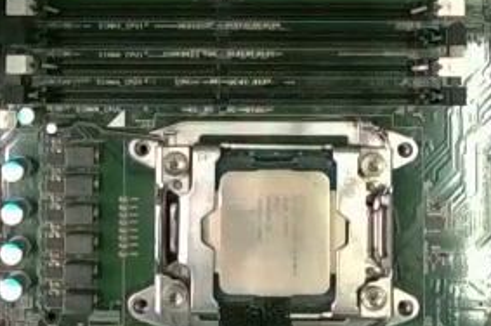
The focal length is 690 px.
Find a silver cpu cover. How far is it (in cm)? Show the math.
Pixel: (297, 226)
Endpoints: (157, 227), (391, 227)
Size in pixels = 391 − 157 = 234 px
Physical size ≈ 8.2 cm
Depth = focal length × physical size / size in pixels = 690 × 8.2 / 234 = 24.2 cm
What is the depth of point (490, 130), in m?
0.247
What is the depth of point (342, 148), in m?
0.241
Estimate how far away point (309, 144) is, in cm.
24.5
